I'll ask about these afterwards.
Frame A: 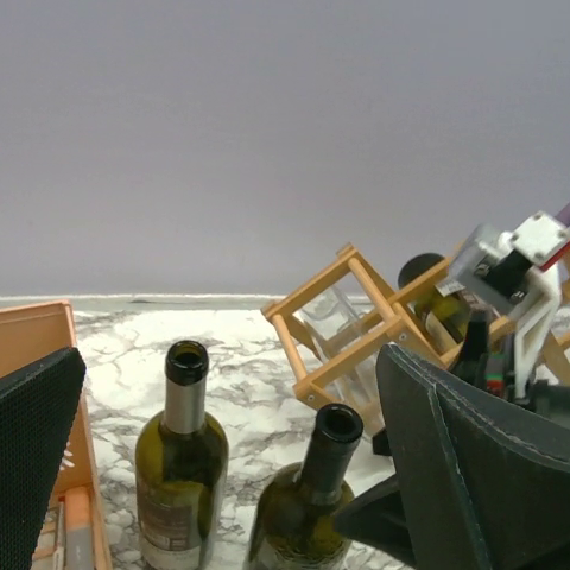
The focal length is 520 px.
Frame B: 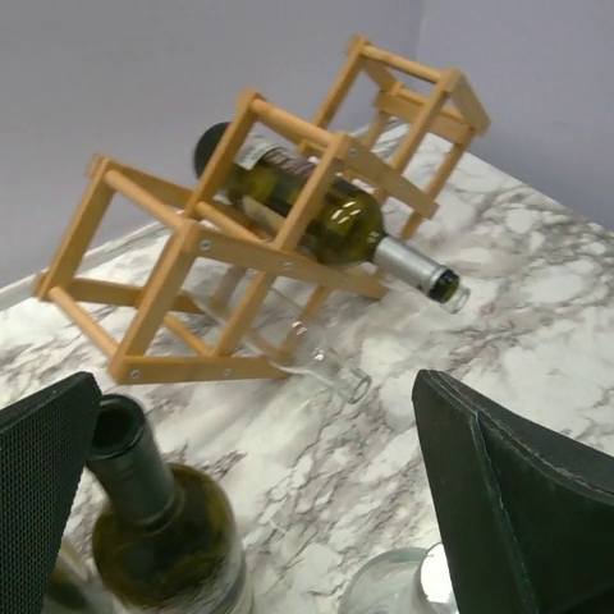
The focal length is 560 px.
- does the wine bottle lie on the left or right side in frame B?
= left
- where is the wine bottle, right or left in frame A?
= left
